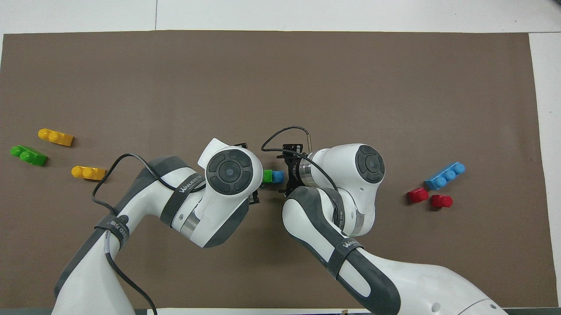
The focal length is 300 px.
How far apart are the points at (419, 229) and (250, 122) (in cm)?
56.7
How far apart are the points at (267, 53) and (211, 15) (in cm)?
21.0
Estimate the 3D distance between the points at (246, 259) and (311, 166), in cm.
36.8
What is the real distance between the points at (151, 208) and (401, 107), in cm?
72.3
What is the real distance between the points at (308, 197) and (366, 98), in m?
0.49
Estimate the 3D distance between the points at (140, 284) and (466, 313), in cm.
77.7
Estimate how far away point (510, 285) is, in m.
0.82
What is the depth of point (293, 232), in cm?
51.7
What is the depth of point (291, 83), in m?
0.88
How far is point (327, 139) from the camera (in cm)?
86.4
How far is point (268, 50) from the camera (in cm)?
89.2
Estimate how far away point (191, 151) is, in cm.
86.2
